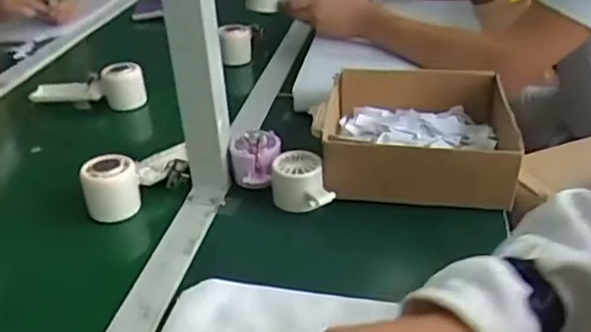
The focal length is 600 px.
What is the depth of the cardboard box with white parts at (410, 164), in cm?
70.3
